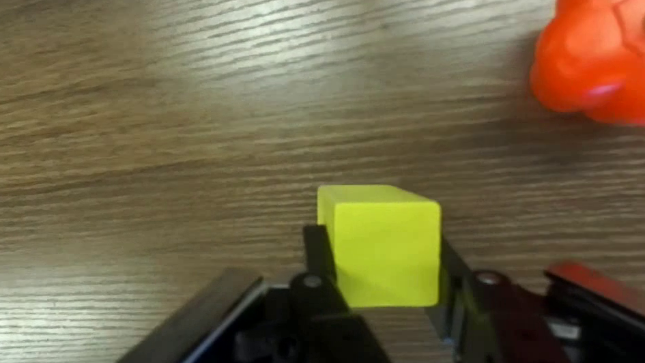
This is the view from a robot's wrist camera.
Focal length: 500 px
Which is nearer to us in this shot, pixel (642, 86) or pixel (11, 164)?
Pixel (642, 86)
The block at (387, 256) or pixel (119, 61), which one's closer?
The block at (387, 256)
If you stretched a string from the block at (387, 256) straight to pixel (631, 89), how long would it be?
~0.083 m
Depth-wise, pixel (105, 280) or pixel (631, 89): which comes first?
Pixel (631, 89)
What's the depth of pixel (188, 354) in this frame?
~0.094 m
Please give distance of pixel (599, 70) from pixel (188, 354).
~0.133 m
